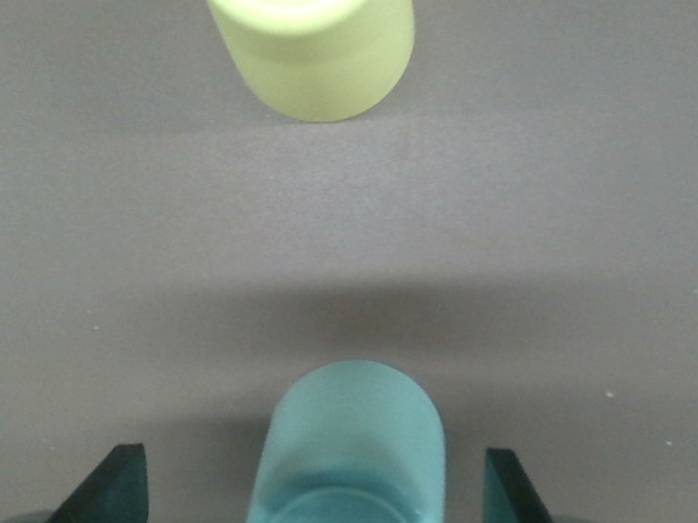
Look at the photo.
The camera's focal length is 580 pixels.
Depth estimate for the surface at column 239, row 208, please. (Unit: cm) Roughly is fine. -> 24 cm.
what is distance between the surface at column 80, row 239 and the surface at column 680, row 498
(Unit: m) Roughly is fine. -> 0.27 m.
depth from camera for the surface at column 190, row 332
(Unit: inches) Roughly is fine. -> 10 in.
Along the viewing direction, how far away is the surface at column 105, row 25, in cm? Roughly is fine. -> 24 cm.
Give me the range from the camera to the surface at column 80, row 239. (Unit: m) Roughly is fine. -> 0.24 m.
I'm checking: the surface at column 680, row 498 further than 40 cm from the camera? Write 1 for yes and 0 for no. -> 0
